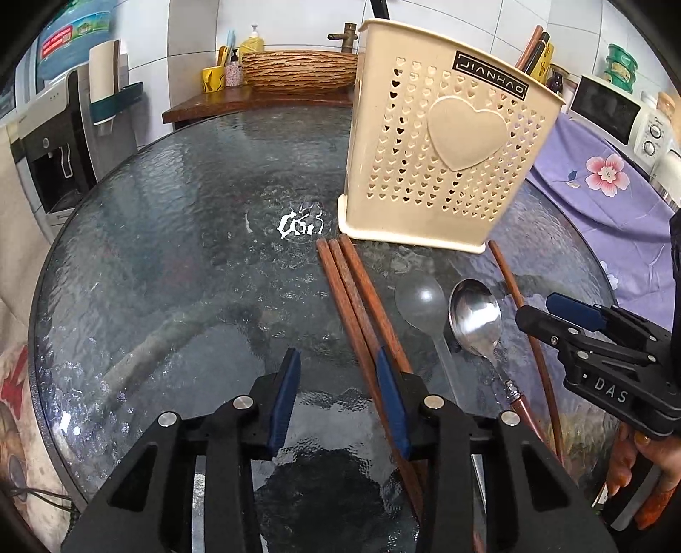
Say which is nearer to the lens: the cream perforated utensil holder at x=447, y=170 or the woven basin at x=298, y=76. The cream perforated utensil holder
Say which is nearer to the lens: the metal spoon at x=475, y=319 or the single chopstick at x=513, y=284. The metal spoon
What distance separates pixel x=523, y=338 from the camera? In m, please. About 0.156 m
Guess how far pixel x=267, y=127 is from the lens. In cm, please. About 37.0 cm
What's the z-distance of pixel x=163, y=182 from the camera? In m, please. About 0.235 m
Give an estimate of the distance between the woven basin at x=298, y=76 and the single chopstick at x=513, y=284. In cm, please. About 70.4 cm
